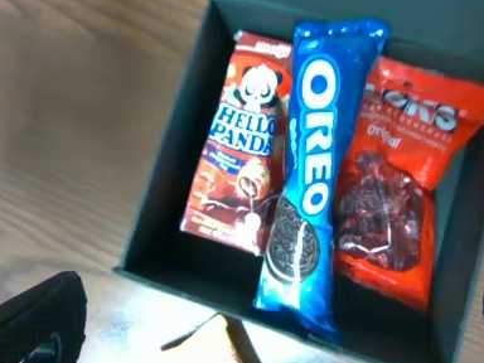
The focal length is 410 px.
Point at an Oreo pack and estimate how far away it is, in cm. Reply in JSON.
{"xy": [337, 47], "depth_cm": 23.5}
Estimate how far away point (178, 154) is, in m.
0.269
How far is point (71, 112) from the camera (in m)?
0.341
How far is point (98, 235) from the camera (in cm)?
32.4
